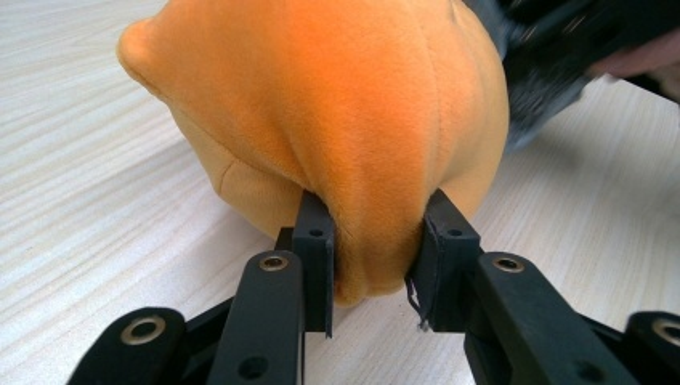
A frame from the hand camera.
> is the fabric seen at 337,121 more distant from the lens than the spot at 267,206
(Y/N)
N
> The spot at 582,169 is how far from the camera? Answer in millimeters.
Maybe 237 millimeters.
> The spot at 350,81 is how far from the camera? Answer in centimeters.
It's roughly 7.2 centimeters from the lens.
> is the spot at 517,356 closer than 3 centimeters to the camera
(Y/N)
N
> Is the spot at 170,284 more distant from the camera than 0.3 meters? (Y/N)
N
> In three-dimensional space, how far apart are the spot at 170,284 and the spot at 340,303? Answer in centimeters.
It's about 8.3 centimeters.
